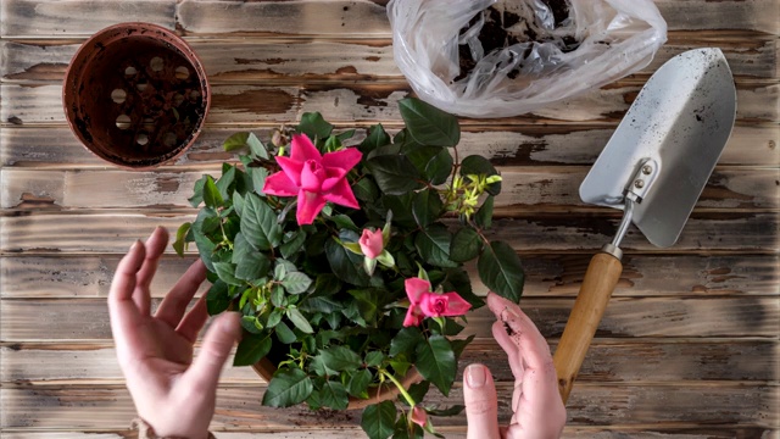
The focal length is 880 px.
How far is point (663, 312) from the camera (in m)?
0.77
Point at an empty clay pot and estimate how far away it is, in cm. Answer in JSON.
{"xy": [135, 95], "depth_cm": 76.3}
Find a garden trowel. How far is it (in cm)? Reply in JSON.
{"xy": [652, 178], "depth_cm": 73.4}
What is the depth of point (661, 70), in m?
0.74
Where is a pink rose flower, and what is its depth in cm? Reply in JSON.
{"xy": [313, 178], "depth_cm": 49.3}
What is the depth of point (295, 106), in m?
0.76
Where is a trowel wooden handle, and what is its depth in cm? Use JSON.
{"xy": [585, 318], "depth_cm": 70.5}
